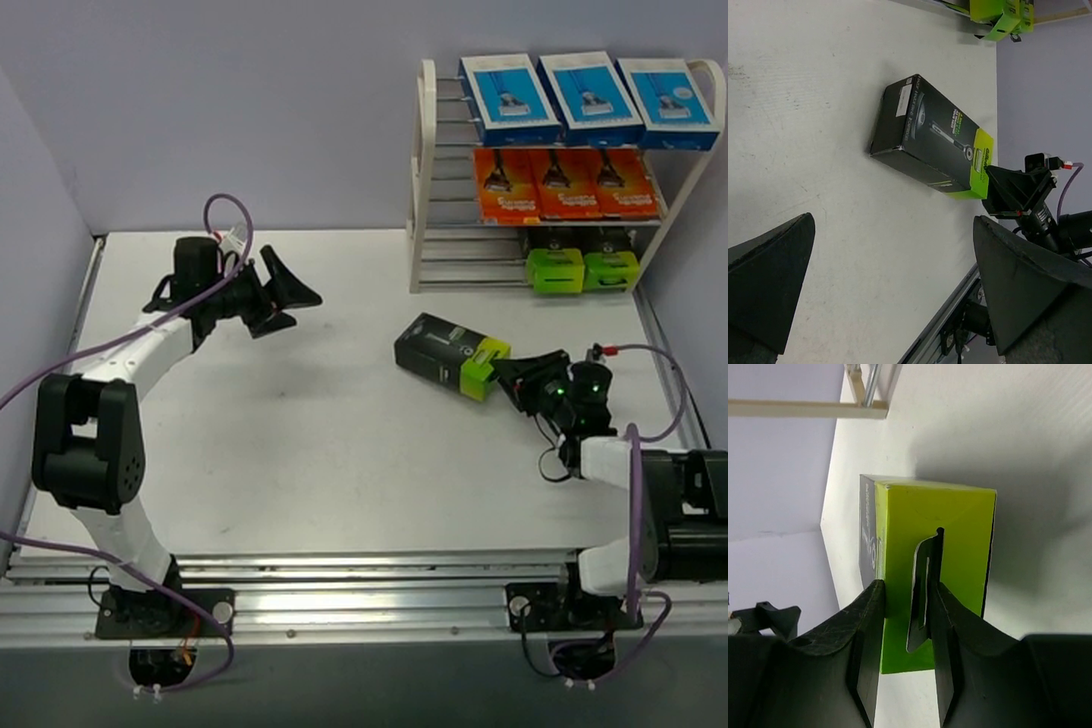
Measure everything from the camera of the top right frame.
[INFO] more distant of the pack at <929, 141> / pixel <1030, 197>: pixel <1030, 197>
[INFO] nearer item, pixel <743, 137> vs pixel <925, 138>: pixel <743, 137>
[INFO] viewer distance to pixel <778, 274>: 10.6 centimetres
